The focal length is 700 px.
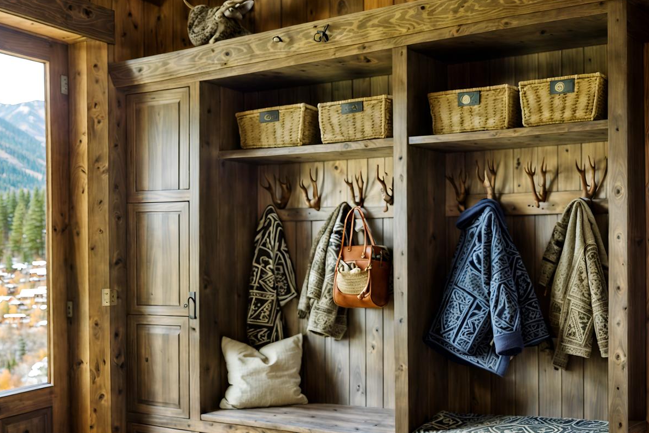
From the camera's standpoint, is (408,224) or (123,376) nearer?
(408,224)

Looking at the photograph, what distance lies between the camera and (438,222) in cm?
331

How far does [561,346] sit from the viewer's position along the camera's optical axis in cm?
298

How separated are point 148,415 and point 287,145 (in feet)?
5.28

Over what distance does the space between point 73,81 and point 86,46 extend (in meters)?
0.20

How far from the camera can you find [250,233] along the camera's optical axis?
3.86 m

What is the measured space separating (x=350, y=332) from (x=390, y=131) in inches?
42.9

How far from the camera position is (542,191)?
3.14 meters

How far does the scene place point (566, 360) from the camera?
3014 mm

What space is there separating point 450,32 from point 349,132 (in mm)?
651

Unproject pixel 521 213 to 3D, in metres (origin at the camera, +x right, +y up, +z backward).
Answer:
(0.90, 0.01, -3.20)

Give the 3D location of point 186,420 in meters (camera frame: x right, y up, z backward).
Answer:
(-0.71, -1.04, -3.55)

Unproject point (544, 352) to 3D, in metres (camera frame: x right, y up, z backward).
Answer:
(0.99, -0.61, -3.16)

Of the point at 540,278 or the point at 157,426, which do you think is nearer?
the point at 540,278

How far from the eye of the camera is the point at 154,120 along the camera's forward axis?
12.2 ft

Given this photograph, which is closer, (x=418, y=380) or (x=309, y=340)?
(x=418, y=380)

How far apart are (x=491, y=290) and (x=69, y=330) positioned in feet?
7.33

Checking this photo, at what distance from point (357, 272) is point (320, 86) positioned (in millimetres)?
1051

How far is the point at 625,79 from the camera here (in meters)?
2.59

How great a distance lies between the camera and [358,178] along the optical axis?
3.60 m

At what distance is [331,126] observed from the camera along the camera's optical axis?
3.30 metres
